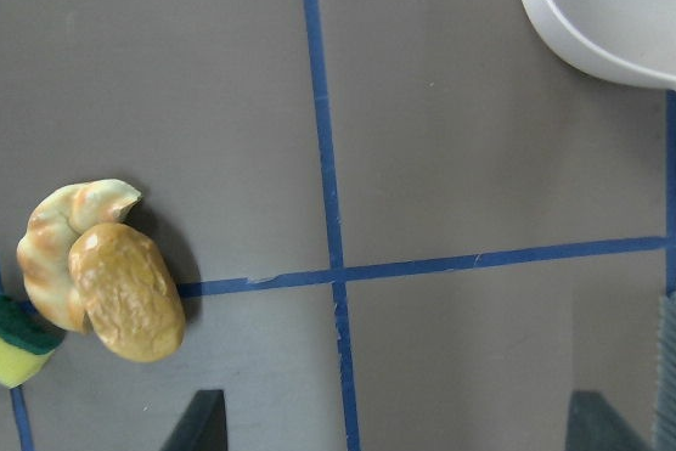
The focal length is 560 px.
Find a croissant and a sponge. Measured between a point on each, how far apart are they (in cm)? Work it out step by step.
Croissant: pixel (77, 207), depth ≈ 35.8 cm
Sponge: pixel (1, 342), depth ≈ 35.5 cm
Gap across the image ≈ 9.7 cm
Depth gap = 35.8 - 35.5 = 0.3 cm
Distance = sqrt(gap across the image^2 + depth gap^2) = sqrt(9.7^2 + 0.3^2) = 9.7 cm
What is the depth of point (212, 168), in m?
0.38
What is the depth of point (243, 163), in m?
0.38
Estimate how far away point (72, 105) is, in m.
0.37
